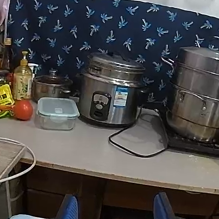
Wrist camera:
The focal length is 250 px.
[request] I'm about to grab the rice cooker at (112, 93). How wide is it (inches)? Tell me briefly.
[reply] 9.0 inches wide.
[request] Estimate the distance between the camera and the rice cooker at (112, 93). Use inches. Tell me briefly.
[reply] 35.2 inches or so.
